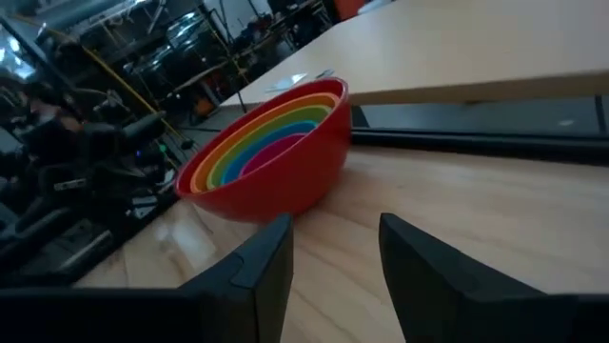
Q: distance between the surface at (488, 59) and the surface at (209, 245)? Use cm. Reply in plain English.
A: Straight-line distance, the surface at (488, 59) to the surface at (209, 245): 46.4 cm.
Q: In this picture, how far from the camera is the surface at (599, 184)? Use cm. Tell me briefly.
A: The depth at the surface at (599, 184) is 22.2 cm.
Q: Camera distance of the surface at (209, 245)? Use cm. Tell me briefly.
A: The surface at (209, 245) is at a depth of 45.3 cm.
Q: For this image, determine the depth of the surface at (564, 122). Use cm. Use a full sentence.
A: In this image, the depth of the surface at (564, 122) is roughly 28.9 cm.
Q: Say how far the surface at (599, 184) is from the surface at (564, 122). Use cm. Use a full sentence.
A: The real-world distance between the surface at (599, 184) and the surface at (564, 122) is approximately 9.3 cm.
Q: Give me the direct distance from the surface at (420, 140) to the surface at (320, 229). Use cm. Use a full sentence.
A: Measured point to point, the surface at (420, 140) and the surface at (320, 229) are 16.9 cm apart.
